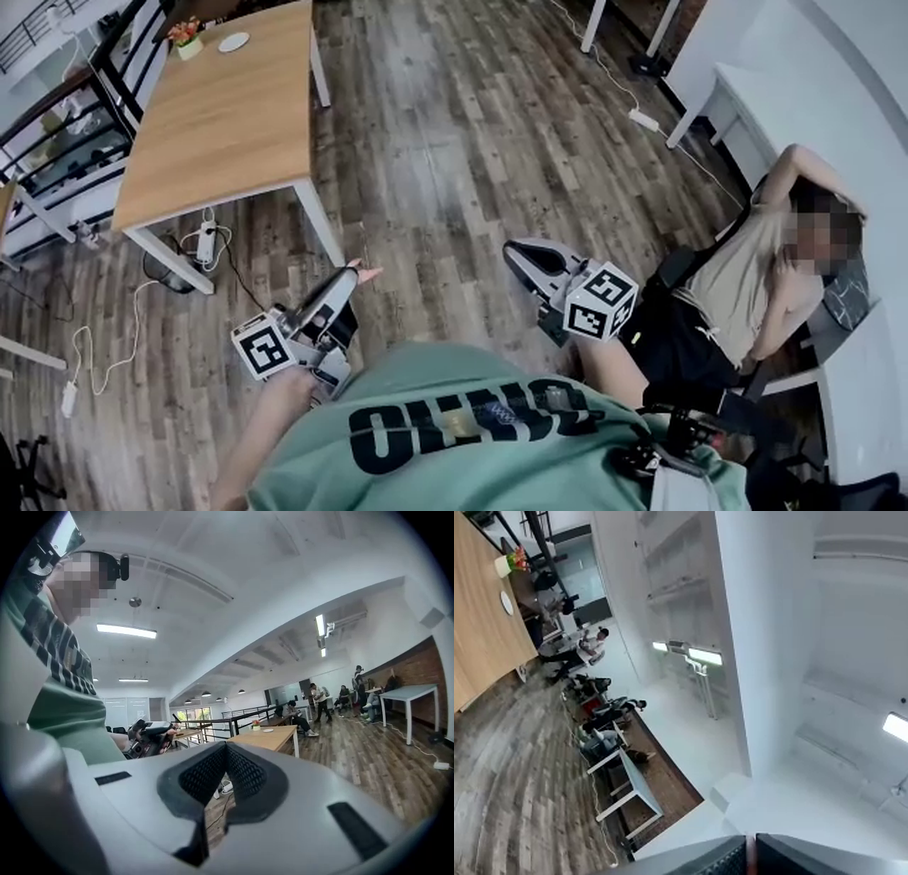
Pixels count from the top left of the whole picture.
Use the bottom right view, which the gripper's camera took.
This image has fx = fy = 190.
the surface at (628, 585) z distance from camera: 6.5 meters
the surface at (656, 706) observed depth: 5.8 meters
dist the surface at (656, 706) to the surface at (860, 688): 5.1 meters
